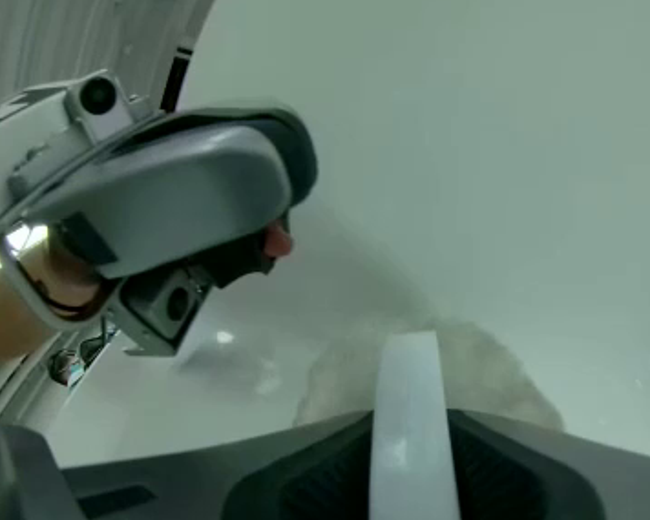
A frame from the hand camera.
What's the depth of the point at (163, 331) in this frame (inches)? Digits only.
6.1

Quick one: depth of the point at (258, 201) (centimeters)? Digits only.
9.3

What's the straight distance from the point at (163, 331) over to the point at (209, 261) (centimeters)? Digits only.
4.7

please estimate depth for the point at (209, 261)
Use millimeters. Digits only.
172

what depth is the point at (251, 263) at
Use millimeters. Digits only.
171

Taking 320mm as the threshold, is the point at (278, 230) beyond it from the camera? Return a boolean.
false

